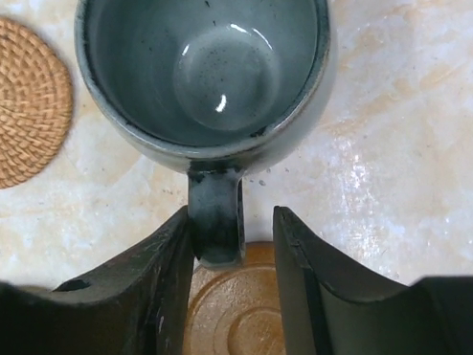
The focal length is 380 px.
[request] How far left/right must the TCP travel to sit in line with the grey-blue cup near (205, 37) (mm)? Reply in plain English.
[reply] The side-to-side move that centers the gripper on the grey-blue cup near (205, 37) is 16 millimeters left.
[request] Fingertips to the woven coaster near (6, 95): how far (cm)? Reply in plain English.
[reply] The Euclidean distance from the gripper fingertips to the woven coaster near (6, 95) is 15.6 centimeters.
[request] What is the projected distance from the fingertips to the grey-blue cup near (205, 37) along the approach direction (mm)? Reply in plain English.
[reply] The approach-axis offset between the TCP and the grey-blue cup near (205, 37) is 87 millimeters.
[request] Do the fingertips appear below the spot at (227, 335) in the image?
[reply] No.
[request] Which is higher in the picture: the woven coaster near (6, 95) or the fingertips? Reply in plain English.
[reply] The woven coaster near (6, 95) is higher in the picture.
